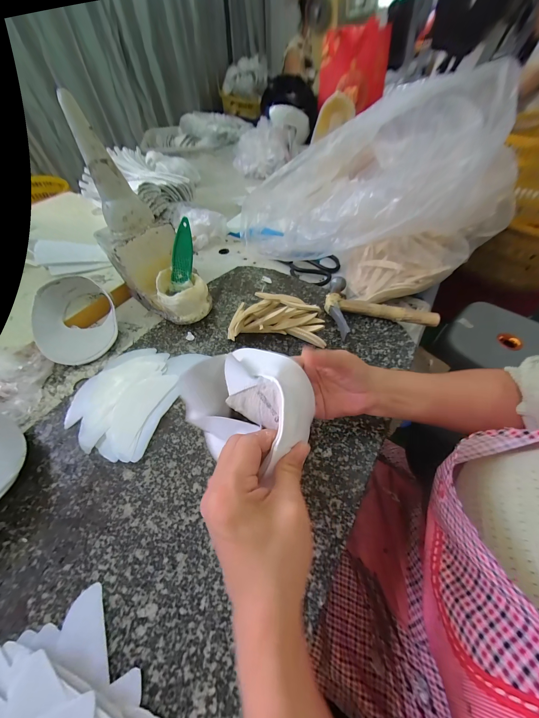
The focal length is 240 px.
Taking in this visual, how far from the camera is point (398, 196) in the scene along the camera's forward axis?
0.372 m

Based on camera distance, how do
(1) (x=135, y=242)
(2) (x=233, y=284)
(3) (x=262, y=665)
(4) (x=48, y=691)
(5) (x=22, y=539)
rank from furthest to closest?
(2) (x=233, y=284) > (1) (x=135, y=242) > (5) (x=22, y=539) > (4) (x=48, y=691) > (3) (x=262, y=665)

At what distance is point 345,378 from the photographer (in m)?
0.236

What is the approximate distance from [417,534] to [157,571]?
0.297m

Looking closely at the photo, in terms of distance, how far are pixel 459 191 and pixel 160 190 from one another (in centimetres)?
61.6

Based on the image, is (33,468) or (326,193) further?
(326,193)

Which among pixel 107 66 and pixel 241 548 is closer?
pixel 241 548

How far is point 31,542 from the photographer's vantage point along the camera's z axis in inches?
9.45

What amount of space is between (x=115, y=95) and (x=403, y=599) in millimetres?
2761

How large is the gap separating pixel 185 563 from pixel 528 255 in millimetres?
1627

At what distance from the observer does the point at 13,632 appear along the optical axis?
8.09 inches

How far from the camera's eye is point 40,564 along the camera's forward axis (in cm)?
23.0

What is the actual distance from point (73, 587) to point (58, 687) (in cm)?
6.0

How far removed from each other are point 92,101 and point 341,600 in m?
2.606

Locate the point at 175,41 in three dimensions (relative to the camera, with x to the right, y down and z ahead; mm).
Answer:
(-663, -2231, 1689)

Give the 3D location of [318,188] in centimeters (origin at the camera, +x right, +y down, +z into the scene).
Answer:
(11.8, -40.7, 57.4)

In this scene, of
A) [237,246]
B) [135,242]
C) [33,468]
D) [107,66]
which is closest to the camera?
[33,468]

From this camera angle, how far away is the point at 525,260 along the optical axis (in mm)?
1084

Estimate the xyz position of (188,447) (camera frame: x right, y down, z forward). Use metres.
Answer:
(-0.098, 0.107, 0.292)

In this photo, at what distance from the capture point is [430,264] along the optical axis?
16.30 inches

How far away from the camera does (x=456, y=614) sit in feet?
0.550

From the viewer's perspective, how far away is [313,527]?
0.804 feet

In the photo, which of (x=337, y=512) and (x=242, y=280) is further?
(x=242, y=280)
